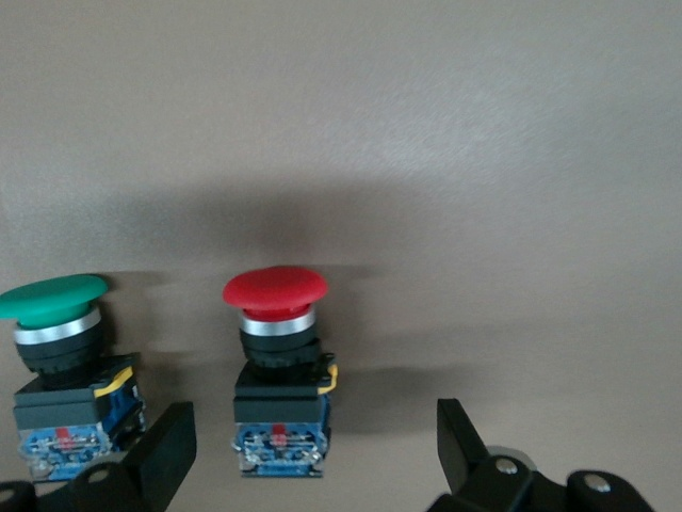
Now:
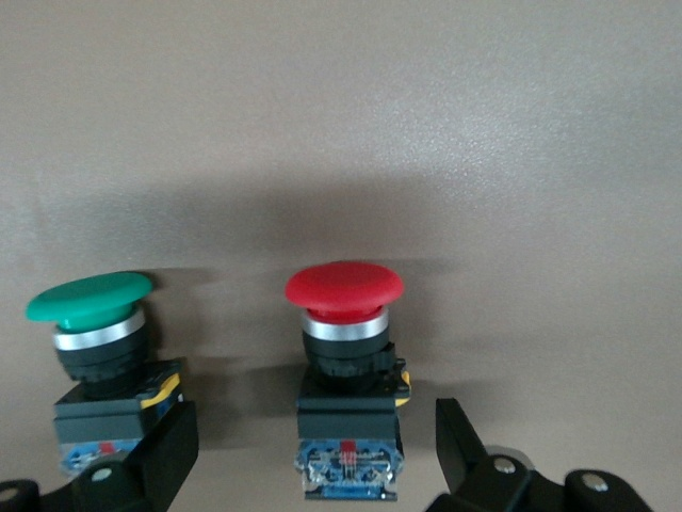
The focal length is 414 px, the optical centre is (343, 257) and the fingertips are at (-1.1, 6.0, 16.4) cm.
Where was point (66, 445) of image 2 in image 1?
[24, 431]
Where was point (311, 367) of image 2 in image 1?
[247, 359]
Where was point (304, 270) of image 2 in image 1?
[240, 275]
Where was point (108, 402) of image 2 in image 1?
[63, 392]
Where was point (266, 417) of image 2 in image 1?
[209, 404]
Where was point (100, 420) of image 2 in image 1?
[57, 408]
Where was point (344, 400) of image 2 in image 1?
[275, 389]
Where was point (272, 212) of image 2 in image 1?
[218, 222]
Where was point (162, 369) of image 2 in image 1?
[117, 362]
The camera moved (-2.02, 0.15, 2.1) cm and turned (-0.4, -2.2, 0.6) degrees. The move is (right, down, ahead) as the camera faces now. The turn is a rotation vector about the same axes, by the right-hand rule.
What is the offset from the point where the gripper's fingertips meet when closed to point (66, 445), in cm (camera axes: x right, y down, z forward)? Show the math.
In image 1: (24, 431)
Lens distortion: small
Corrected for the turn = (24, 431) rotated by (0.4, 2.2, -0.6) degrees = (51, 426)
Shift in y = 426 − 445 = -19 px
Pixels from centre = 426 − 257 = 169 px
Depth = (focal length × move down − pixels from centre × move ahead) ÷ shift = (414 × 0.15 − 169 × 2.1) ÷ (-19) = (62.1 − 354.9) ÷ (-19) = -292.8 ÷ (-19) = 15.4 cm
Right of the camera = (x − centre x) × depth ÷ focal length = (66 − 343) × 15.4 ÷ 414 = -10.3 cm
Down from the camera = (y − centre y) × depth ÷ focal length = (445 − 257) × 15.4 ÷ 414 = 7.0 cm
From the fingertips = (right, down, depth) − fingertips = (-10.3, 7.0, 15.4) − (-1.1, 6.0, 16.4) = (-9.2, 1.0, -1.0) cm
Between the fingers? no
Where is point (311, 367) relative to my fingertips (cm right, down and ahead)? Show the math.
In image 1: (247, 359)
Lens distortion: small
Corrected for the turn = (247, 359) rotated by (0.4, 2.2, -0.6) degrees = (265, 356)
Shift in x = 265 − 311 = -46 px
Pixels from centre = 265 − 343 = -78 px
Depth = (focal length × move right − pixels from centre × move ahead) ÷ shift = (414 × (-2.02) − (-78) × 2.1) ÷ (-46) = (-836.28 − (-163.8)) ÷ (-46) = -672.48 ÷ (-46) = 14.6 cm
Right of the camera = (x − centre x) × depth ÷ focal length = (311 − 343) × 14.6 ÷ 414 = -1.1 cm
Down from the camera = (y − centre y) × depth ÷ focal length = (367 − 257) × 14.6 ÷ 414 = 3.9 cm
From the fingertips = (right, down, depth) − fingertips = (-1.1, 3.9, 14.6) − (-1.1, 6.0, 16.4) = (0.0, -2.1, -1.8) cm
Between the fingers? no
